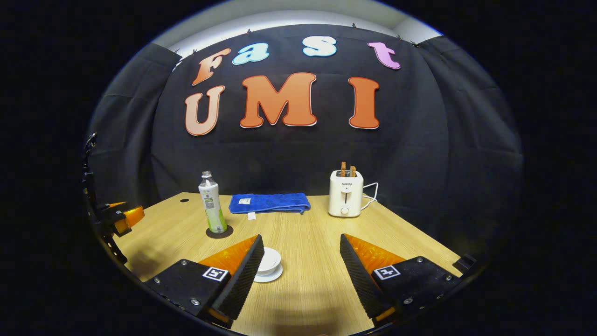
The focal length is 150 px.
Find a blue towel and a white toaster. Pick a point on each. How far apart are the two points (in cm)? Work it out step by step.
Blue towel: at (281, 202), depth ≈ 65.5 cm
White toaster: at (345, 206), depth ≈ 53.7 cm
Difference in the image plane ≈ 25.8 cm
Depth difference = 65.5 − 53.7 = 11.8 cm
Straight-line distance = √(difference in the image plane² + depth difference²) = √(25.8² + 11.8²) = 28.4 cm
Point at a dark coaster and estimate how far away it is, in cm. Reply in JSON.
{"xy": [229, 231], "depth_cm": 41.5}
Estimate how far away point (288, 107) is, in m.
0.676
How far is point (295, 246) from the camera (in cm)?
37.1
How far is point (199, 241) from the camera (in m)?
0.327
